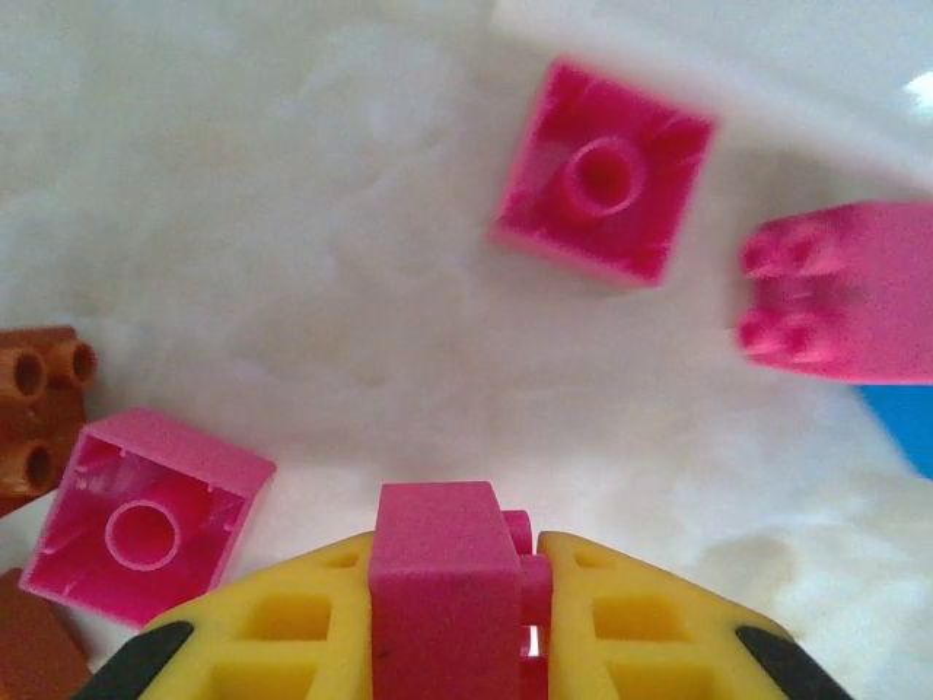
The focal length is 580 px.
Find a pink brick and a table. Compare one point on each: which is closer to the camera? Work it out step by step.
Pink brick: at (445, 562), depth ≈ 7.2 cm
Table: at (366, 293), depth ≈ 12.2 cm
Compare the depths: 7.2 < 12.2
Closer to the camera: pink brick
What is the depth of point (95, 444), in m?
0.099
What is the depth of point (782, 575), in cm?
13.5
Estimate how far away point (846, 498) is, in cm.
13.4
